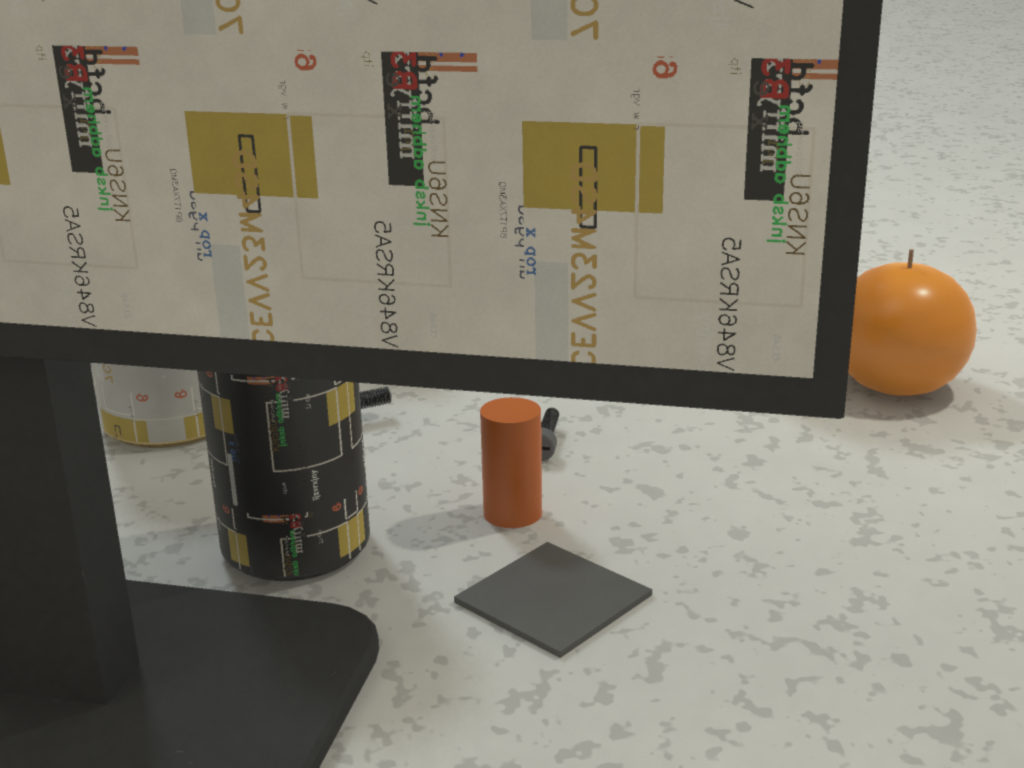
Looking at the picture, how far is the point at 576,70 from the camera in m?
0.32

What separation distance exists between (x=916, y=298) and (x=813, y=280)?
368 mm

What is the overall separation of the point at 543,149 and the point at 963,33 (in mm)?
1675

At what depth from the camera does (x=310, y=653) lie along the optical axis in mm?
487

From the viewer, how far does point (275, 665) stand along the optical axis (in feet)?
1.57

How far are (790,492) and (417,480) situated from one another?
0.589ft

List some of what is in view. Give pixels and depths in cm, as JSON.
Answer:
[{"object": "tile", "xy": [553, 598], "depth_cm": 53.0}]

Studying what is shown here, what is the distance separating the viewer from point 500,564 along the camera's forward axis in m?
0.56

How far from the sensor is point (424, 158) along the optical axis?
341mm

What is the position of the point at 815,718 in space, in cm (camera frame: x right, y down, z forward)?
(10.8, 11.9, 46.1)

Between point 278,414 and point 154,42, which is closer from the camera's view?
point 154,42

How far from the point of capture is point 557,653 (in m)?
0.50

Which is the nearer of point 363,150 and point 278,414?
point 363,150

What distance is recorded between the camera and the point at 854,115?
12.32 inches

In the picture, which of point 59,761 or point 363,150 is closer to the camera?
point 363,150

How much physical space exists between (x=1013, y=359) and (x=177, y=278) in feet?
1.79

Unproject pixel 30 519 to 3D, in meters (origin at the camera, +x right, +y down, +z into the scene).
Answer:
(-0.162, 0.045, 0.434)

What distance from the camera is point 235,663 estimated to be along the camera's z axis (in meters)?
0.48
